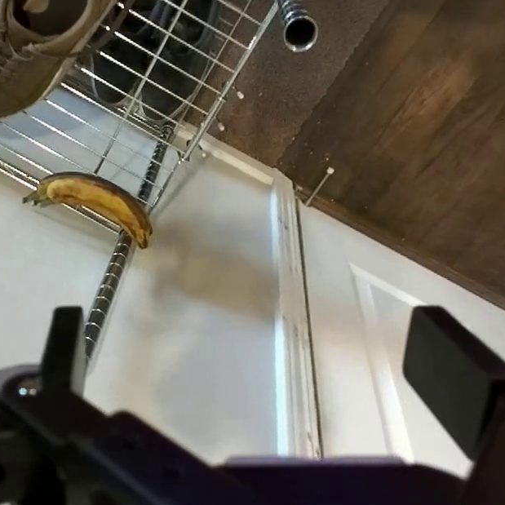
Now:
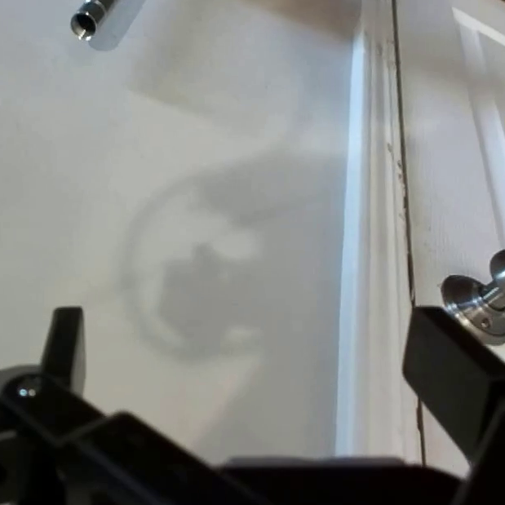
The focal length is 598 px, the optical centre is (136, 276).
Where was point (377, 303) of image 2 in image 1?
out of view
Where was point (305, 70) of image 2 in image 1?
[240, 360]
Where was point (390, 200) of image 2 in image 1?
hidden
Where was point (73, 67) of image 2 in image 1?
hidden
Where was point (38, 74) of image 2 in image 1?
hidden
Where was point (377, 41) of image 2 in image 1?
[293, 318]
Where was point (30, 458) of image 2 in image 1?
on the gripper
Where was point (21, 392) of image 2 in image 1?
on the gripper
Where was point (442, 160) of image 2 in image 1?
[351, 428]
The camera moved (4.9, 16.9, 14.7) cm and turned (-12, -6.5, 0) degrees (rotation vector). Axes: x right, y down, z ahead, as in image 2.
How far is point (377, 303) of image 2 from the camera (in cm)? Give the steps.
Same point in image 1: out of view, so can't triangulate
Depth by eye ≈ 44.3 cm
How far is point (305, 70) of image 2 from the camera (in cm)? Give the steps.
Same point in image 1: (240, 360)
Lens distortion: small
Corrected for the turn = (240, 360) rotated by (12, 6.5, 0) degrees = (311, 235)
Disparity in y = 235 - 70 = 165 px
Pixels from centre = 235 - 276 = -41 px
Depth = (focal length * move down - pixels from centre * move ahead) / disparity = (598 * 16.9 - (-41) * 14.7) / 165 = (10106.2 - (-602.7)) / 165 = 10708.9 / 165 = 64.9 cm
